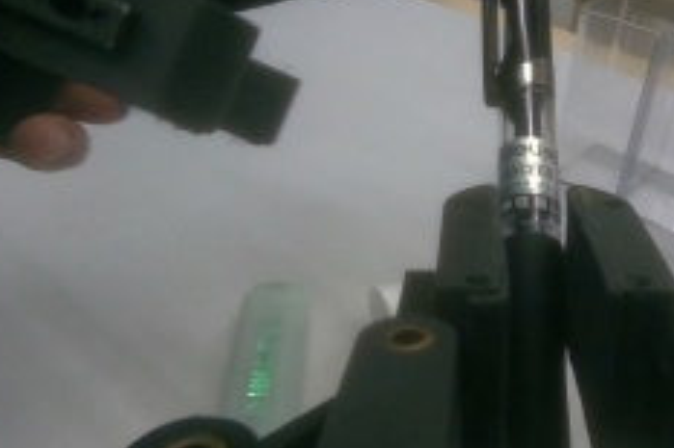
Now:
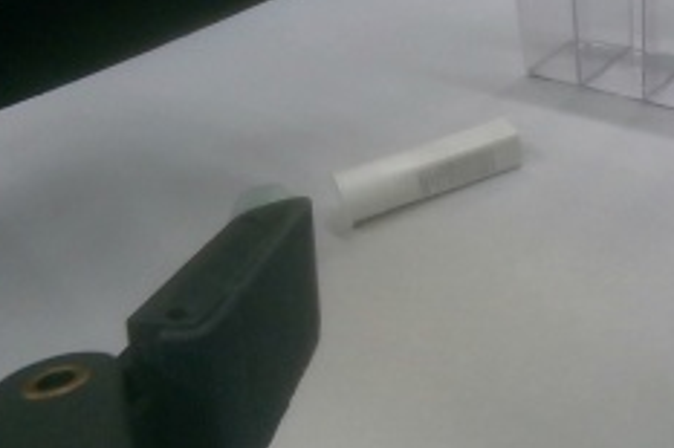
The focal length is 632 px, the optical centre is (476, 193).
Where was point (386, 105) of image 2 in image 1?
[398, 183]
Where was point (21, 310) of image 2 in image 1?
out of view
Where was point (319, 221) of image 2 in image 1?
[342, 333]
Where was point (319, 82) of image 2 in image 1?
[313, 135]
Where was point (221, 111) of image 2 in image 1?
[193, 150]
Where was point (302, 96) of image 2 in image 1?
[294, 150]
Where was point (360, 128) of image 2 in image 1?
[372, 209]
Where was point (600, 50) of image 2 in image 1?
[649, 176]
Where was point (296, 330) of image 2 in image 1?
on the gripper
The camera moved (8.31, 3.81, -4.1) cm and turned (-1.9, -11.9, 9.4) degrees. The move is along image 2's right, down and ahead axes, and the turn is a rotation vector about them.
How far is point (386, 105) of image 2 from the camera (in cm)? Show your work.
Same point in image 1: (398, 183)
Lens distortion: small
Corrected for the turn = (398, 183) rotated by (1.9, 11.9, -9.4) degrees = (527, 164)
Shift in x = 527 - 386 = 141 px
Pixels from centre = 527 - 476 = 51 px
Depth = (focal length * move right - pixels from centre * move ahead) / shift = (632 * 8.31 - 51 * (-4.1)) / 141 = (5251.92 - (-209.1)) / 141 = 5461.02 / 141 = 38.7 cm
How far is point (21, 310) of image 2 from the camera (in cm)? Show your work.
Same point in image 1: out of view, so can't triangulate
Estimated depth ~ 27.9 cm
